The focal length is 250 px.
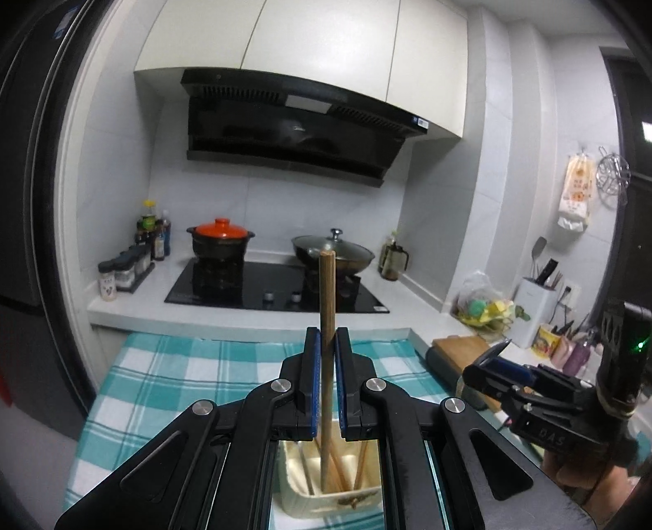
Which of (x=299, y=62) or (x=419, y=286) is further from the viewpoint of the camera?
(x=419, y=286)

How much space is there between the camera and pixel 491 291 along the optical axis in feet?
2.627

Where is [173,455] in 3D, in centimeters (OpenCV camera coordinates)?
(-4.3, 5.3, 4.6)

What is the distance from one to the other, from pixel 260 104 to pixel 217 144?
0.239 m

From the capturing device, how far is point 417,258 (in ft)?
3.705

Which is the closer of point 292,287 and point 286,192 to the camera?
point 292,287

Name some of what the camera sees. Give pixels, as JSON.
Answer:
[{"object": "cream utensil holder", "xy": [327, 496]}, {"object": "wooden chopstick", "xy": [328, 327]}]

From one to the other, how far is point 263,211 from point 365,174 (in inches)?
19.16

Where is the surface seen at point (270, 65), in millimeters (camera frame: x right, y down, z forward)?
(-169, -612, 588)

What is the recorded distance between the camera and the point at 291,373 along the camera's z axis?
0.290ft

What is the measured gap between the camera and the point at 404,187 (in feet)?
4.097

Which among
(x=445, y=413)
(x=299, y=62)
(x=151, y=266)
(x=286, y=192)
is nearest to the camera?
(x=445, y=413)

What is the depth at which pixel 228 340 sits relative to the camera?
0.626m

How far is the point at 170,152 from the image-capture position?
89.0 cm

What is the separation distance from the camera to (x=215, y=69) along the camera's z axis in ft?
1.809

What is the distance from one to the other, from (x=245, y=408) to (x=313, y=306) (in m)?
0.751

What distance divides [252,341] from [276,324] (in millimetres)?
82

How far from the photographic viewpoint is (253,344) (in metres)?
0.642
